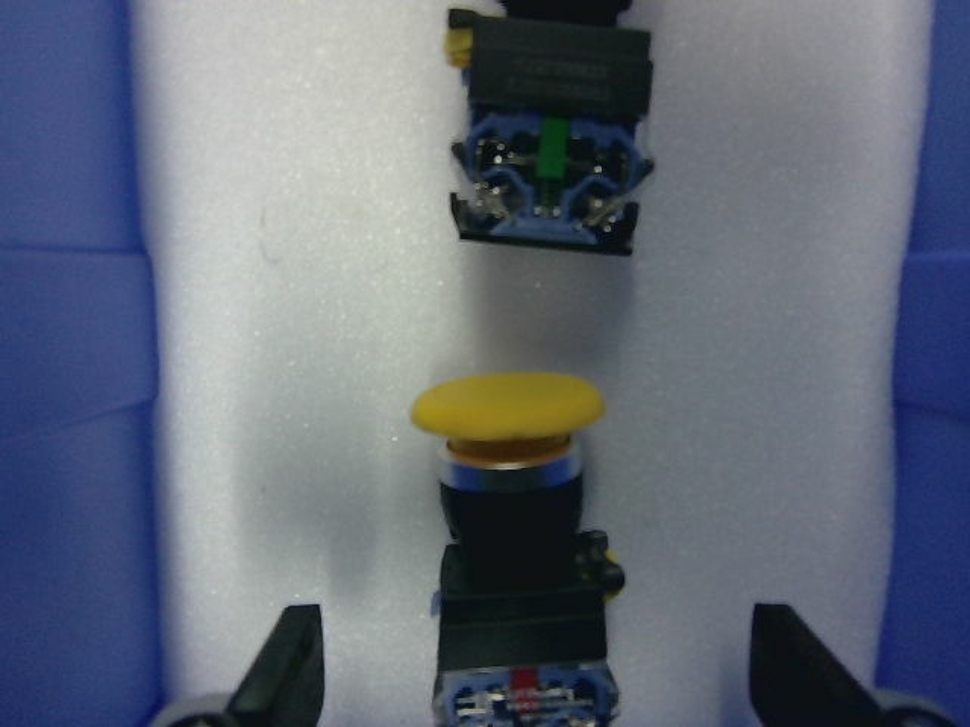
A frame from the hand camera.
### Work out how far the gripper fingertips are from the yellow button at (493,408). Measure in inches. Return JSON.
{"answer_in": 2.1}

